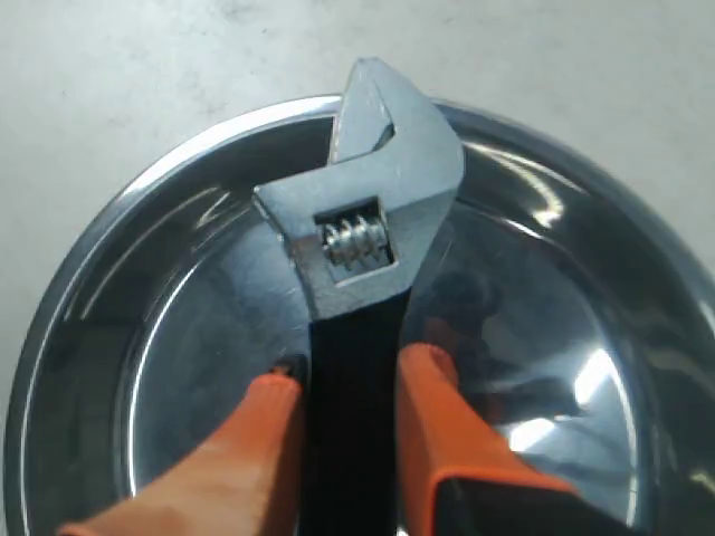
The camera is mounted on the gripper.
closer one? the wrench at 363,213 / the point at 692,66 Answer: the wrench at 363,213
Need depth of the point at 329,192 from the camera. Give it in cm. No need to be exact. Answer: 11 cm
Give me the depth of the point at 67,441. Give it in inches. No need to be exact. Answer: 8 in
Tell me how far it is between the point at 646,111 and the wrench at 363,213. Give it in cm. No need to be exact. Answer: 15 cm
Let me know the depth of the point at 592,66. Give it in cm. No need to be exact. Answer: 21 cm
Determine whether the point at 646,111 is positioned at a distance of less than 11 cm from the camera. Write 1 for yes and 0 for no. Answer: 0
